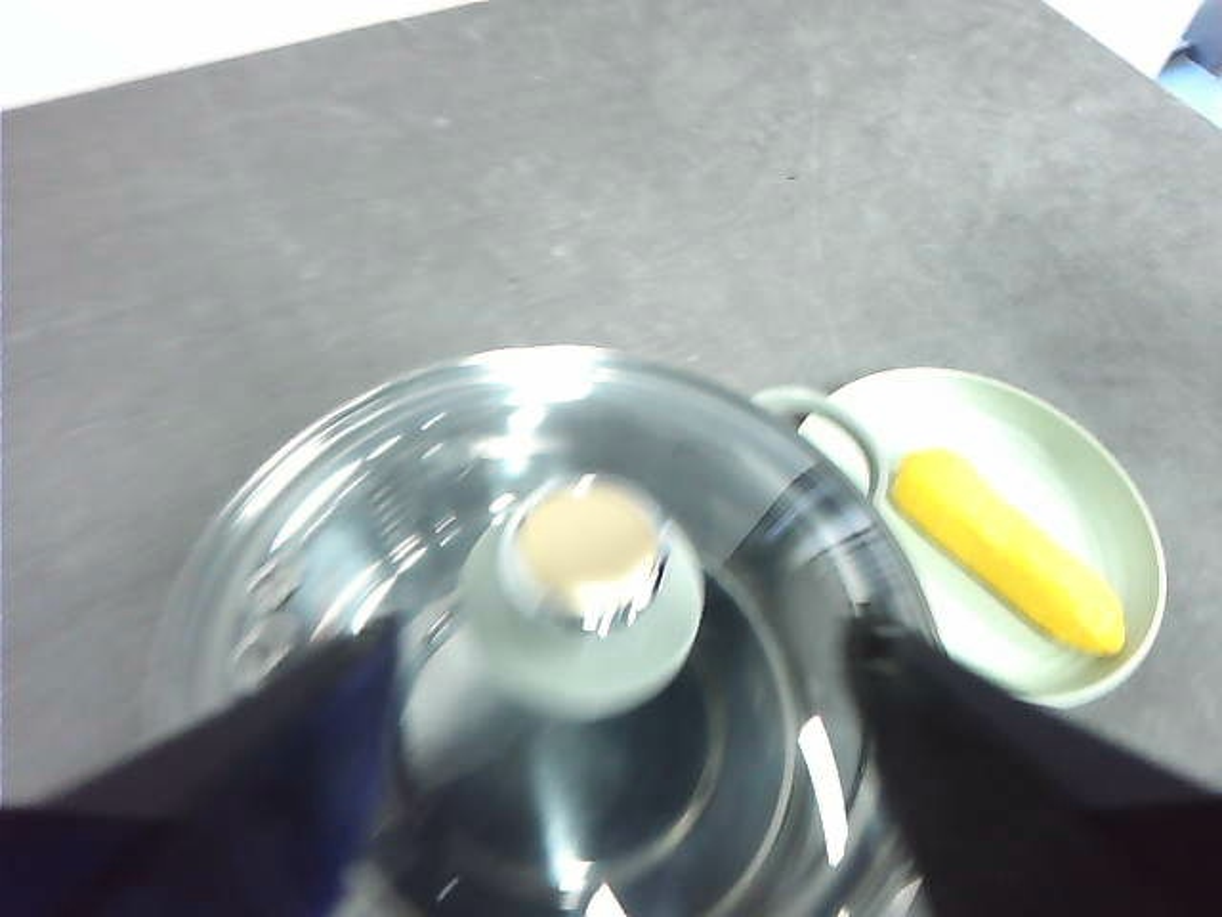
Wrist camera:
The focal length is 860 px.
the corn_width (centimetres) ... 4
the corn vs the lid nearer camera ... lid
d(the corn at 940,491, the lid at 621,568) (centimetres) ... 27
